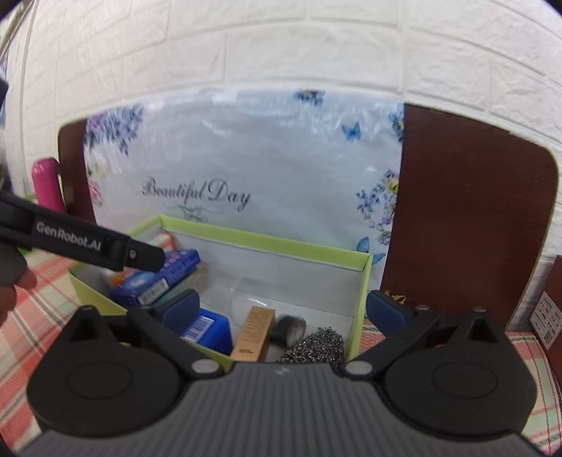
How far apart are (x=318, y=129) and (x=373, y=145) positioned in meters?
0.06

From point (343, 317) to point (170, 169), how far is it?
0.28m

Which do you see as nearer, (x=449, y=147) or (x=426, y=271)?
(x=449, y=147)

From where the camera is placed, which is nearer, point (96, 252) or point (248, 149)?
point (96, 252)

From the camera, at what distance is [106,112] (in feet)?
1.05

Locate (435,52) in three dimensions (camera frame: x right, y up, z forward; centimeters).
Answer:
(15.9, 18.1, 18.9)

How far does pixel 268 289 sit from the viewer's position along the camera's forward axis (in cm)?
30.5

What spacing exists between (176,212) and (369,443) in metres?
0.34

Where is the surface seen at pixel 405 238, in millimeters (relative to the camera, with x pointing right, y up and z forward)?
(129, -11, 249)

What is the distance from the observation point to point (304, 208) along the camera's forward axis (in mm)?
271

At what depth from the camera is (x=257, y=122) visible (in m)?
0.25

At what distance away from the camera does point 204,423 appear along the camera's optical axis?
1.47 inches

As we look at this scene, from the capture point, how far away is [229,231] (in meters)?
0.29

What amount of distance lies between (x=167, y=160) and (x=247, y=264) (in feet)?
0.54

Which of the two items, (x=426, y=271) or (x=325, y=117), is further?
(x=426, y=271)

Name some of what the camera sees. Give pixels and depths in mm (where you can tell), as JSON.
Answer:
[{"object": "tape roll", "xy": [290, 329]}, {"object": "brown panel", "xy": [467, 218], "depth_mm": 219}]

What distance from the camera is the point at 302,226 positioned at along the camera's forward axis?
0.28m

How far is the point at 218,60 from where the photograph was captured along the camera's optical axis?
0.26 metres
